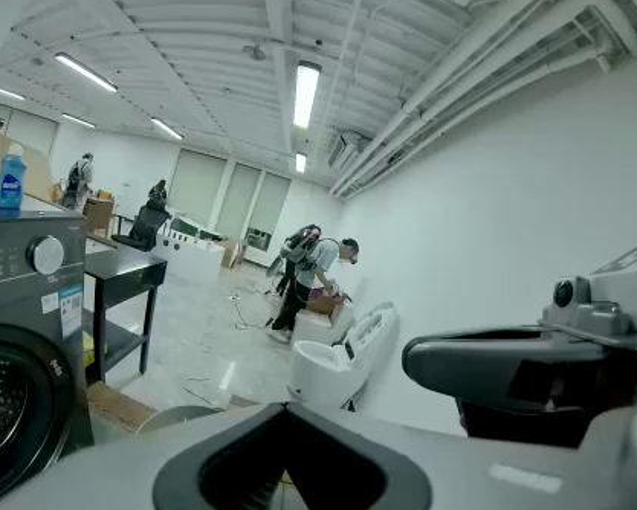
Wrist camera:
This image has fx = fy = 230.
Q1. Point [206, 269] or point [223, 336]: which one is farther away from the camera?
A1. point [206, 269]

Q2. i need the depth for point [119, 402]
Measure in cm. Digits only.
A2. 63.8

Q3. Which one is farther, camera-wise: point [74, 235] or point [243, 342]?
A3. point [243, 342]

Q4. Say the depth of point [408, 413]. Measure in cm. Digits only.
A4. 113.6

Q5. From this vantage point, how far off is point [422, 423] (cm)? Digits only.
A5. 100.5

